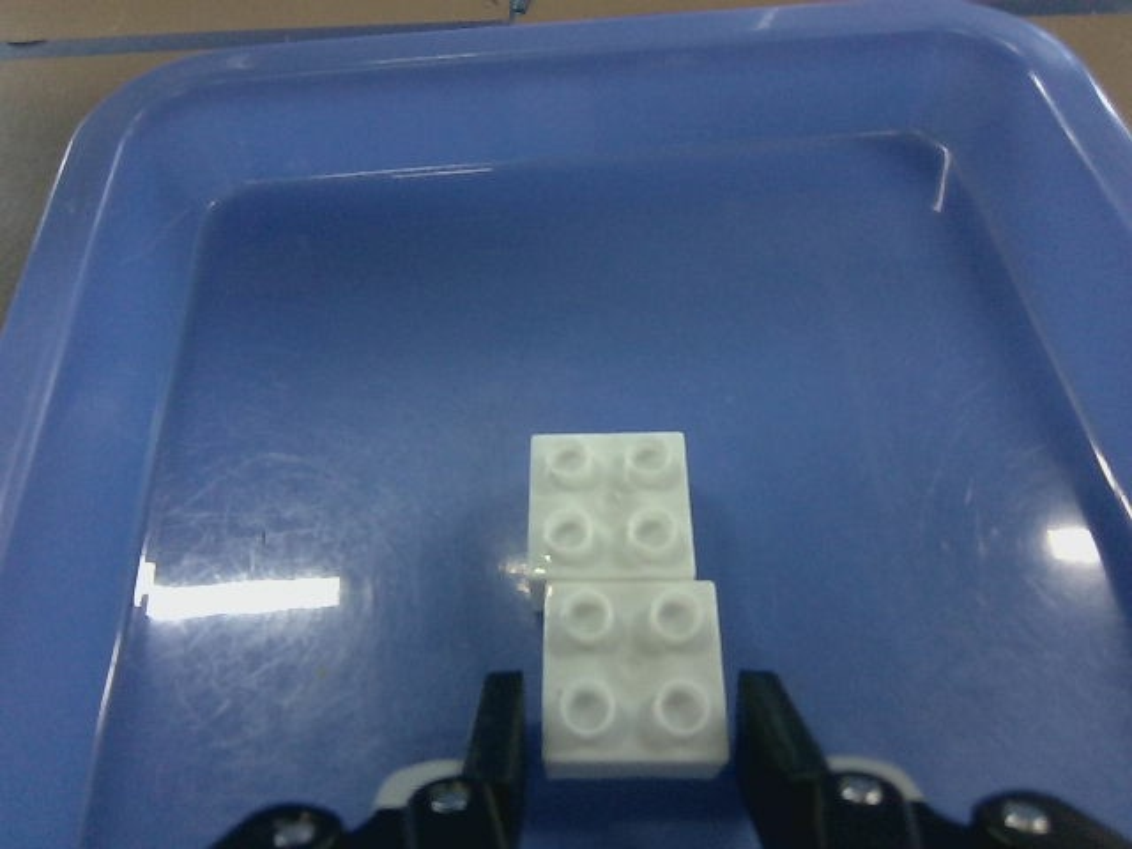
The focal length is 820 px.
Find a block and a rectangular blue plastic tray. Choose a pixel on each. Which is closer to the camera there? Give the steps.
Block: pixel (634, 703), depth: about 14.3 cm
Rectangular blue plastic tray: pixel (819, 243), depth: about 22.5 cm
Depths: 14.3 < 22.5
Closer: block
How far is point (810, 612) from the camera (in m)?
0.171
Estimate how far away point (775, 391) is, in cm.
20.0
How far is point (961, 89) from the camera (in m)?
0.232
